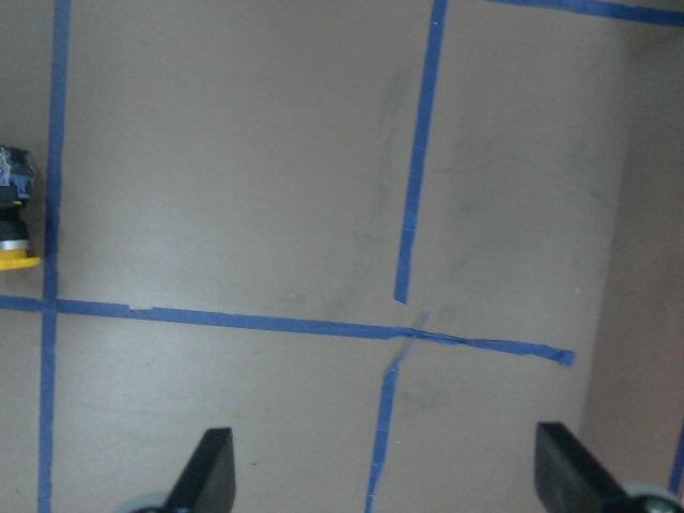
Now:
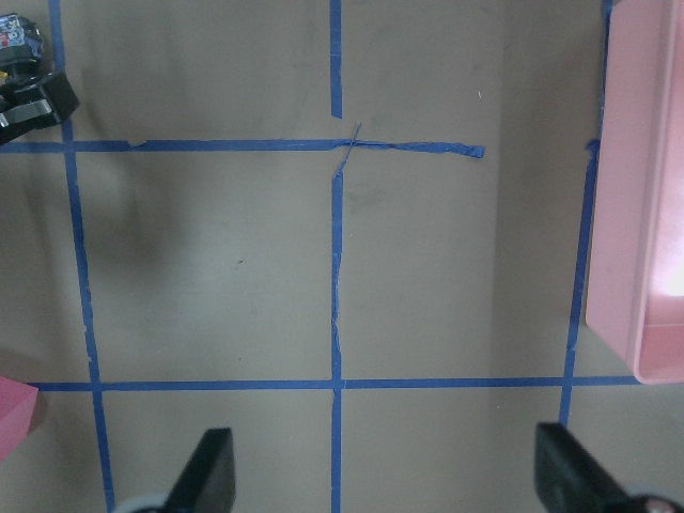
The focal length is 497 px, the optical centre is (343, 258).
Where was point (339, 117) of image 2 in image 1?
[403, 301]
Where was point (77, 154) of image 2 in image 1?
[59, 315]
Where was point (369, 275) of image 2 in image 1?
[415, 491]
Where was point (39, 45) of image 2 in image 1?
[28, 181]
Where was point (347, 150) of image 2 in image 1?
[408, 341]
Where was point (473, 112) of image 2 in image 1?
[567, 311]
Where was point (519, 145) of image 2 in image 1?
[617, 355]
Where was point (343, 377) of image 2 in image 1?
out of view
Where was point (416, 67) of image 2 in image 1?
[504, 253]
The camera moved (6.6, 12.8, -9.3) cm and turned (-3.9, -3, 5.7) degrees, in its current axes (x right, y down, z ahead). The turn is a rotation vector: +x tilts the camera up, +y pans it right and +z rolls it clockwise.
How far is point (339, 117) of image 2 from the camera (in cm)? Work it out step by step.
In image 1: (403, 301)
Lens distortion: small
Without the rotation = (403, 301) rotated by (3.9, 3, -5.7) degrees = (432, 260)
Shift in y = 260 − 117 = 143 px
Pixels from centre = 260 − 258 = 2 px
Depth = (focal length × move down − pixels from centre × move ahead) / shift = (497 × 12.8 − 2 × (-9.3)) / 143 = (6361.6 − (-18.6)) / 143 = 6380.2 / 143 = 44.6 cm
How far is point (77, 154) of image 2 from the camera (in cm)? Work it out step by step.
In image 1: (59, 315)
Lens distortion: small
Without the rotation = (59, 315) rotated by (3.9, 3, -5.7) degrees = (99, 306)
Shift in y = 306 − 154 = 152 px
Pixels from centre = 306 − 258 = 48 px
Depth = (focal length × move down − pixels from centre × move ahead) / shift = (497 × 12.8 − 48 × (-9.3)) / 152 = (6361.6 − (-446.4)) / 152 = 6808 / 152 = 44.8 cm
